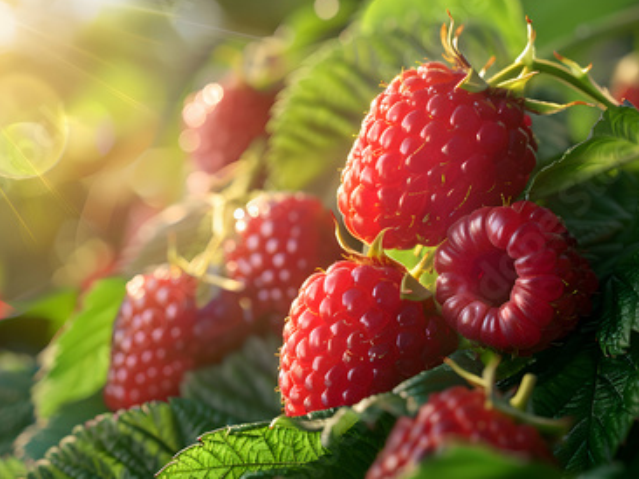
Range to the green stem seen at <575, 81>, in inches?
Roughly 4.8in.
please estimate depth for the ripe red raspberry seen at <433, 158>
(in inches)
It's about 4.8in away.
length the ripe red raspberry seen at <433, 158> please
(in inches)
Approximately 0.8in.
